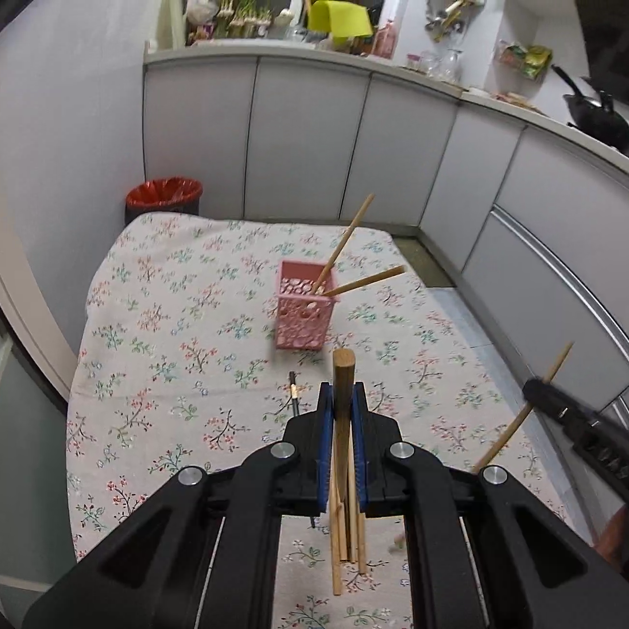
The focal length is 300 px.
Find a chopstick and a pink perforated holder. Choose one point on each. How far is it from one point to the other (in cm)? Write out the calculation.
Chopstick: pixel (365, 206), depth ≈ 37.3 cm
Pink perforated holder: pixel (303, 315), depth ≈ 36.5 cm
Offset in the image plane ≈ 16.4 cm
Depth offset = 37.3 - 36.5 = 0.8 cm
Total distance = sqrt(offset in the image plane^2 + depth offset^2) = sqrt(16.4^2 + 0.8^2) = 16.4 cm
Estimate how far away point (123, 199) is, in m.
0.667
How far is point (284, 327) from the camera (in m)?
0.376
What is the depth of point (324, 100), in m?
0.826
